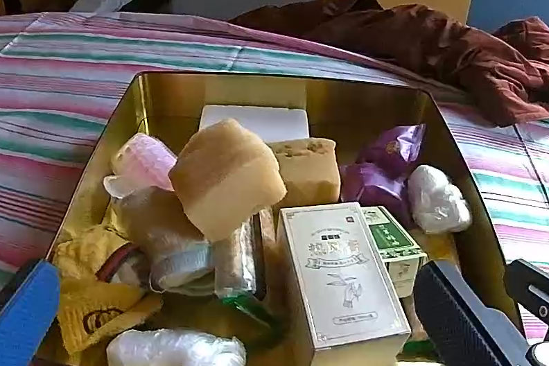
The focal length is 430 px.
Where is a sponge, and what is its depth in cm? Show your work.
Pixel: (224, 175)
Edge pixels: (182, 205), (267, 146)
Apparent size = √((267 - 182)² + (205 - 146)²) = 103 px
Real size ≈ 5.5 cm
Depth = focal length × real size / apparent size = 430 × 5.5 / 103 = 23.0 cm
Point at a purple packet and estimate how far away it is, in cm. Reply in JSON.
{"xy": [397, 149], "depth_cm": 32.2}
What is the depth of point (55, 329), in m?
0.217
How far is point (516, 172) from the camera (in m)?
0.368
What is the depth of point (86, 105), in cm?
44.2
